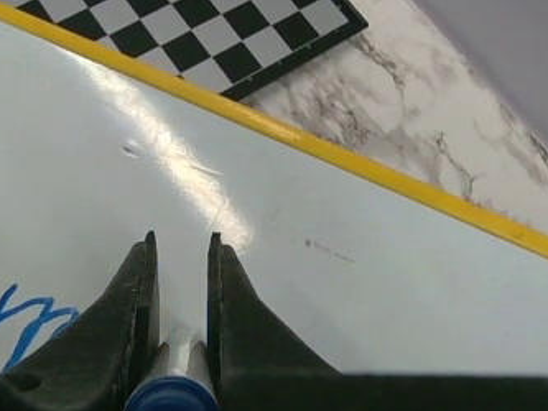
Q: Would you say the surface at (38, 50) or the surface at (275, 84) is farther from the camera?
A: The surface at (275, 84)
Q: How far is the surface at (61, 133) from where the picture was taken? Roughly is fine.
A: 0.21 meters
Q: Depth estimate for the surface at (277, 170), please. Roughly is fine.
A: 0.21 meters
Q: Looking at this photo, what's the depth of the surface at (366, 227)? Roughly is fine.
A: 0.20 meters
Q: I'm checking: the surface at (5, 94) further than 0.39 meters from the camera? Return a boolean.
A: False
Q: Estimate the distance from the camera to the surface at (86, 96). Roughly is fine.
A: 0.21 meters
